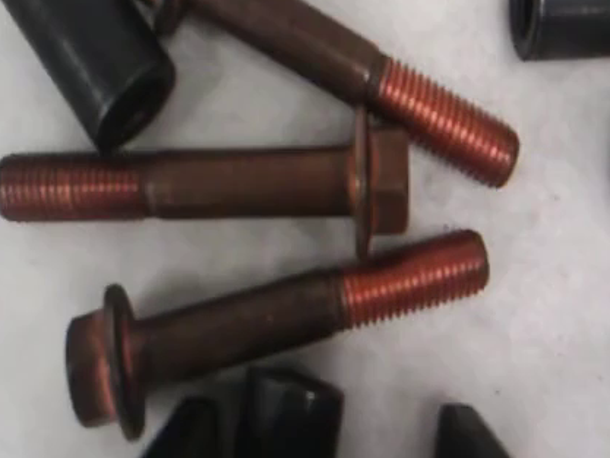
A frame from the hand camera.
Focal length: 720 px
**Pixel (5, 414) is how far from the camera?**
0.129 m or so.

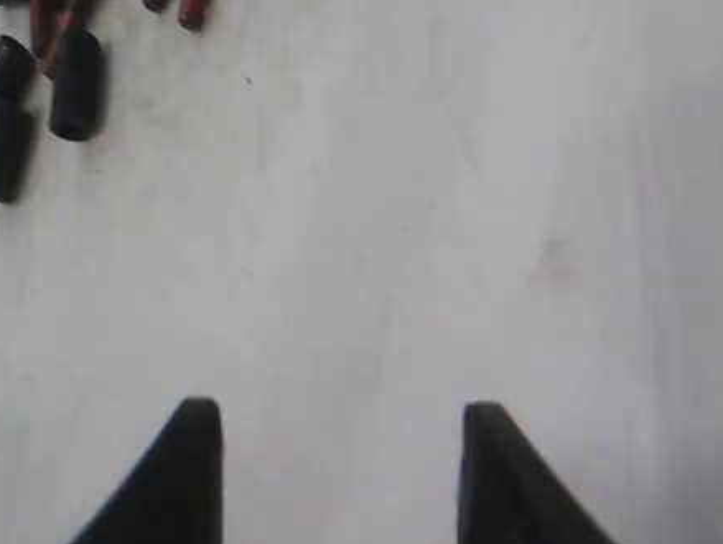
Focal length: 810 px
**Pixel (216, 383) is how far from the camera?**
0.239 m or so.

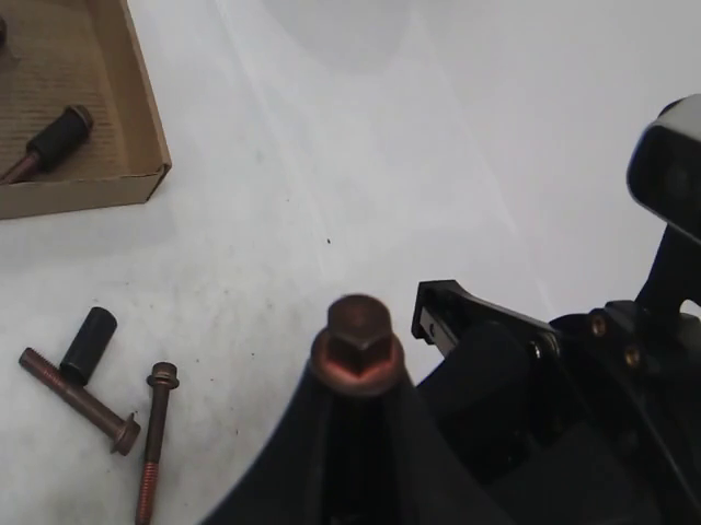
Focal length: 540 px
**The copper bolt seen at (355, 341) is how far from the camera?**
0.098 m or so.

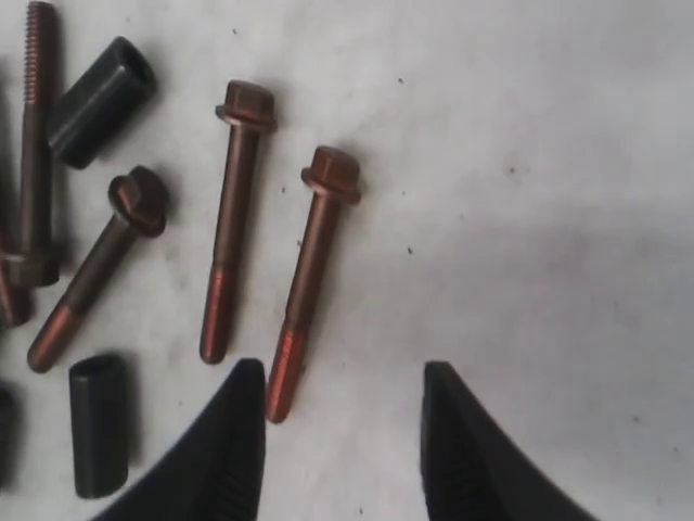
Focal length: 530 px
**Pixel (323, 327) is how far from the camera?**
0.170 m or so.

